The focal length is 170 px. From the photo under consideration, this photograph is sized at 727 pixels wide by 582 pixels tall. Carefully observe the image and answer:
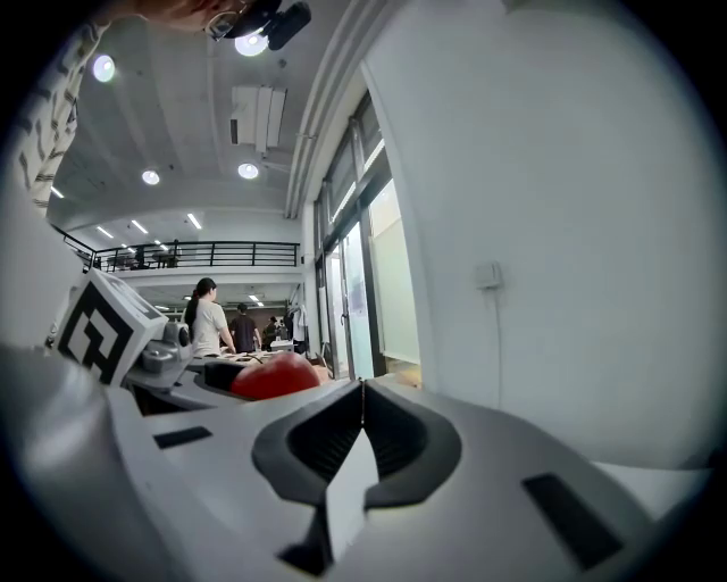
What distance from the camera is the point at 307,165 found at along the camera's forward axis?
10.989 feet

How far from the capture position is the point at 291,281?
463.6 cm

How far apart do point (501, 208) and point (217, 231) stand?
6.047 metres

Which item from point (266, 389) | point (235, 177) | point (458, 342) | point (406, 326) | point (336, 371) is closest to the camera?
point (266, 389)

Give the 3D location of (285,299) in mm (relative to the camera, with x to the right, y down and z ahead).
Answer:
(-2496, 196, 5142)

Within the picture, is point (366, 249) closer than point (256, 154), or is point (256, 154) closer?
point (366, 249)

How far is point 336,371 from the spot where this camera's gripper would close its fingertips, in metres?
3.154

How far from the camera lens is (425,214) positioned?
74.5 cm

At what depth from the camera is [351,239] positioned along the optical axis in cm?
234.2

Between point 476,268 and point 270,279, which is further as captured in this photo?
point 270,279

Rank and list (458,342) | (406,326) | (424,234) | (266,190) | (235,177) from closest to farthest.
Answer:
(458,342)
(424,234)
(406,326)
(235,177)
(266,190)

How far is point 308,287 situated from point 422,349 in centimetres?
361.0

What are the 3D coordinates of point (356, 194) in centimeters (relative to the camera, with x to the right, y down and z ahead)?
(-10.2, -118.9, 190.5)

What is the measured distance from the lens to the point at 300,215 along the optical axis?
4.932 meters

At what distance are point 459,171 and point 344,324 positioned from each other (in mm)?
2129

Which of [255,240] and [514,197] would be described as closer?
[514,197]

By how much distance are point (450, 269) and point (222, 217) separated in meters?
6.084

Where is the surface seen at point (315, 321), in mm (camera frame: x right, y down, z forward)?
(-1148, 647, 3876)

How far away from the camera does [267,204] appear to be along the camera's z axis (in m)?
4.519

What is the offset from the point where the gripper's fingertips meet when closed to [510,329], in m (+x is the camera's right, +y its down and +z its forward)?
(0.463, 0.059, 0.329)

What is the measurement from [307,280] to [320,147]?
9.659 ft

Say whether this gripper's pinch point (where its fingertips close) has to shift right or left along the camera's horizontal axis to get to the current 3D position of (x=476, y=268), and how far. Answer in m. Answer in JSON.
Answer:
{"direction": "right", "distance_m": 0.399}

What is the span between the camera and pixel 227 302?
4.801 m

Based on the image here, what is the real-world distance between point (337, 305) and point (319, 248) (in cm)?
149.6

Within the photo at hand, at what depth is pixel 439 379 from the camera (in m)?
0.680

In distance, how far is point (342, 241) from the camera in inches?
102.48

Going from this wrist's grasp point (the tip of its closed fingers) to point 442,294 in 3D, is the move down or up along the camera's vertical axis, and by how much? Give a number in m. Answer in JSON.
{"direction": "up", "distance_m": 0.046}
